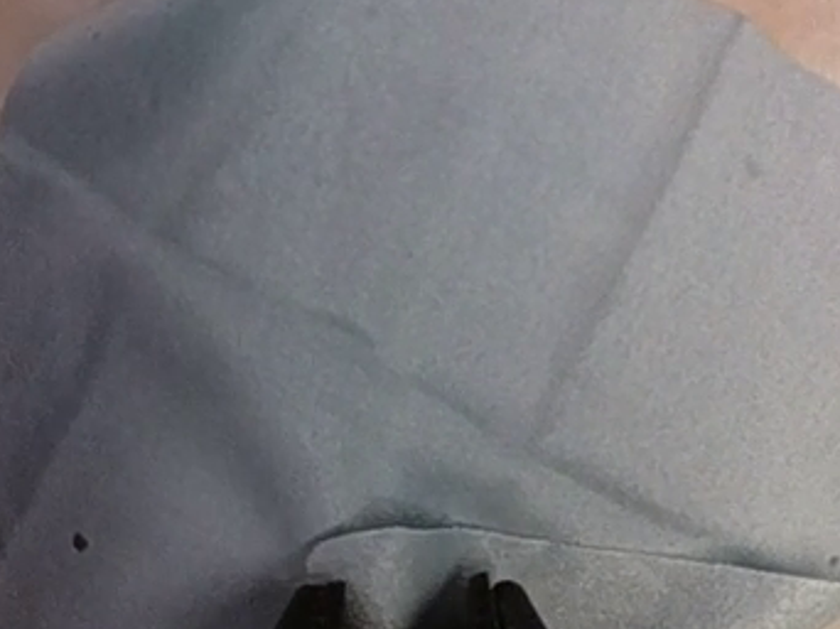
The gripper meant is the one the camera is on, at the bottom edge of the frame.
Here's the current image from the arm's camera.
Query: Does pointing the jaws straight at the cloth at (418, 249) require an upward or a downward shift in the gripper camera image?
Result: Up.
Query: how far do I still have to push forward to be even with the cloth
Result: 2.9 cm.
Query: Where does the cloth sit laterally compared with the fingertips?
Result: 0.2 cm to the right.
